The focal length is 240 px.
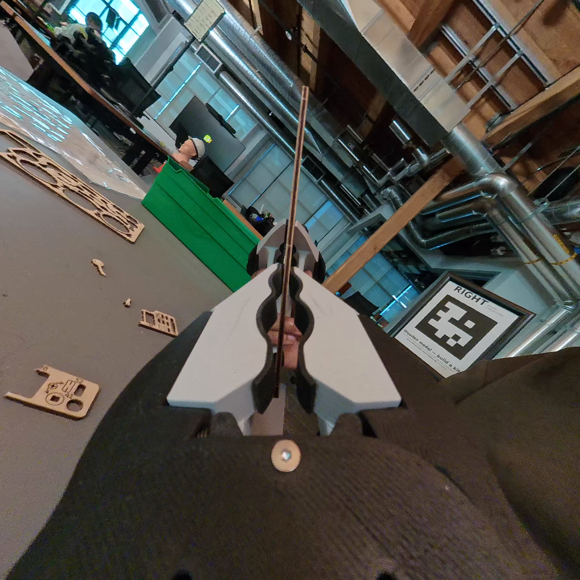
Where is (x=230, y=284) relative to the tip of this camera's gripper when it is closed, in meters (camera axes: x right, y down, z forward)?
(-0.119, 0.004, 0.331)

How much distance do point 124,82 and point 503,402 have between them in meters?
3.55

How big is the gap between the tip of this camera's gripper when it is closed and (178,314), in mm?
174

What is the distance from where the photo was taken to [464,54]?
2353mm

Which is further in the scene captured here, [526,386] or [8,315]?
[526,386]

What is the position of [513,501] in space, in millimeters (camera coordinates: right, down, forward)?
(189, 180, 206)

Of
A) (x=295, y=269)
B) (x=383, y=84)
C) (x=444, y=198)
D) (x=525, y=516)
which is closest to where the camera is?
(x=295, y=269)

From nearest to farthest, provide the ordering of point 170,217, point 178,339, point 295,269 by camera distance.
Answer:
1. point 178,339
2. point 295,269
3. point 170,217

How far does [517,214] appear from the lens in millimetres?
2082

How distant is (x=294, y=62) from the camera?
14.396 feet

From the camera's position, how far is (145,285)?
264 millimetres

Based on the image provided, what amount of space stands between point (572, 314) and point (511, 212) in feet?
4.09

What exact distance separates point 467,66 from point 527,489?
366.7 centimetres

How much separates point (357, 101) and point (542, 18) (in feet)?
7.78

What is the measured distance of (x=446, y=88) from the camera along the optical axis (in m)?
2.15

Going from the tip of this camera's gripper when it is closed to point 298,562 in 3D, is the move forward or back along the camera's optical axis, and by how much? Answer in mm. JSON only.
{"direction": "back", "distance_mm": 115}

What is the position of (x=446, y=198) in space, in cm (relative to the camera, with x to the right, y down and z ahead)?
(169.6, -99.3, 264.5)

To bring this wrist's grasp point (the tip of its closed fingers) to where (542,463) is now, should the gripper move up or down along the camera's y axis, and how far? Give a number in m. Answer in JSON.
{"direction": "down", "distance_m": 0.169}

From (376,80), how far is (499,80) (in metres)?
1.18

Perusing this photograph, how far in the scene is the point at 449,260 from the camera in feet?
13.12

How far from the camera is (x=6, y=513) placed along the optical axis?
0.281ft

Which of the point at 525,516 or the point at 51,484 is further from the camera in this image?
the point at 525,516

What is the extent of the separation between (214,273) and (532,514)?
0.50 metres

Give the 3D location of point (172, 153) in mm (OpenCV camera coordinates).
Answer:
(-1416, -1647, 2945)

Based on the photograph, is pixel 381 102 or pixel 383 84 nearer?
pixel 383 84

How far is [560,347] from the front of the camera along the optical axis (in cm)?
224.7

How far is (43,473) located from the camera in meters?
0.10
